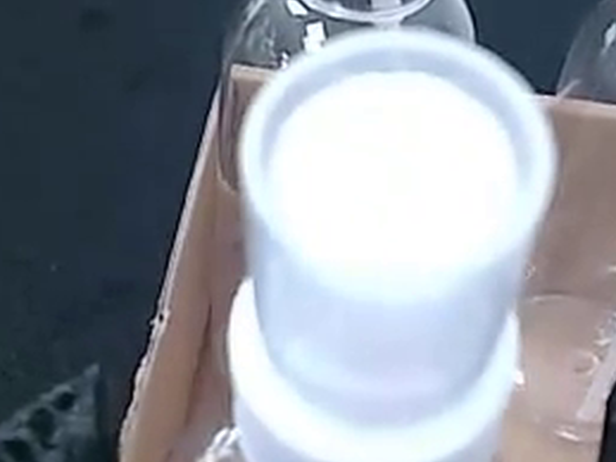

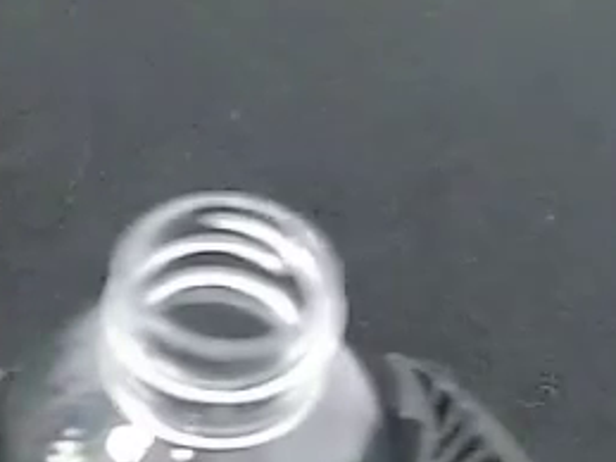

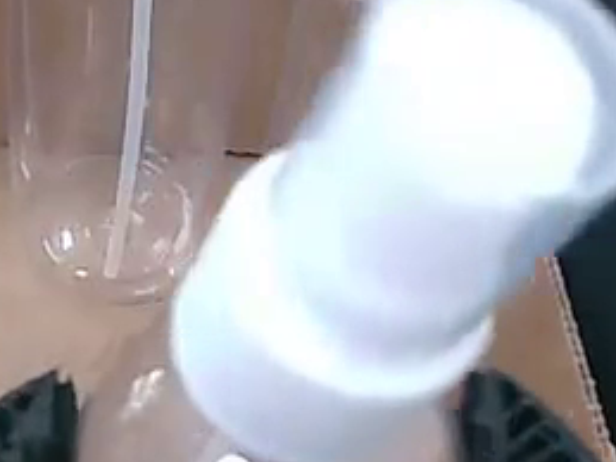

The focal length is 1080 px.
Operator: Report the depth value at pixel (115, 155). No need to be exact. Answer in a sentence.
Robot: Pixel (115, 155) is at a depth of 201 millimeters.
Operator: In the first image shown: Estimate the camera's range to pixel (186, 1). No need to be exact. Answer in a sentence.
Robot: The camera sees pixel (186, 1) at a depth of 308 millimeters.
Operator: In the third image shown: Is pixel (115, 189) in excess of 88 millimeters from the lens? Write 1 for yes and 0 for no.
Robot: 1
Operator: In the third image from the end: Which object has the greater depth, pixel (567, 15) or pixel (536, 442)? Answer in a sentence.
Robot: In terms of distance to the camera, between pixel (567, 15) and pixel (536, 442) the larger belongs to pixel (567, 15).
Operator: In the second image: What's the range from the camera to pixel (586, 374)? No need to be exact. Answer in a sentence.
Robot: The z-distance from the camera to pixel (586, 374) is 227 millimeters.
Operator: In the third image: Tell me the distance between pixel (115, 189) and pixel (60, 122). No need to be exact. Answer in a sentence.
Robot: As the crow flies, pixel (115, 189) to pixel (60, 122) is 19 millimeters.
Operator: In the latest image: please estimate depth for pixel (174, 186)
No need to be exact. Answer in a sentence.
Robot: The distance between the lens and pixel (174, 186) is 212 millimeters.
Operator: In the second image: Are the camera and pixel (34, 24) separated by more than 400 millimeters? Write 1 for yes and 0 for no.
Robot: 0
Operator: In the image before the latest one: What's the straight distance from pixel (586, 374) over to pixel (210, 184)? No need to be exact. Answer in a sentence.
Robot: Pixel (210, 184) lies at a distance from pixel (586, 374) of about 88 millimeters.
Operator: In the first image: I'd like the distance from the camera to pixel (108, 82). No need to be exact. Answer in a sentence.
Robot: From where the picture was taken, pixel (108, 82) is about 283 millimeters away.
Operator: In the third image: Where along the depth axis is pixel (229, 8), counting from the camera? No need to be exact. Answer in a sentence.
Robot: Judging by eye, pixel (229, 8) is 183 millimeters from the camera.
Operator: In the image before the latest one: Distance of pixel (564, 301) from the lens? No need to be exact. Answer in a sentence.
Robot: The range from the camera to pixel (564, 301) is 238 millimeters.
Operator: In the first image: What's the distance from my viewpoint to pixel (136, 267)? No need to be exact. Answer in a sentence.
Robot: The scene depth at pixel (136, 267) is 242 millimeters.
